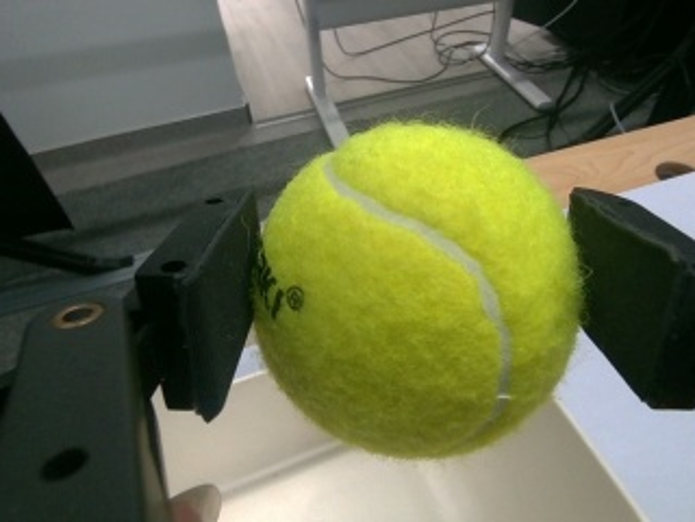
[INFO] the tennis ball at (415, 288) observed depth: 8 cm
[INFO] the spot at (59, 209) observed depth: 124 cm
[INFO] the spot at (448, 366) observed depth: 8 cm
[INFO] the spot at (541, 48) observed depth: 203 cm
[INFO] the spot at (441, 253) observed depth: 8 cm
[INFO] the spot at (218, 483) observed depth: 29 cm
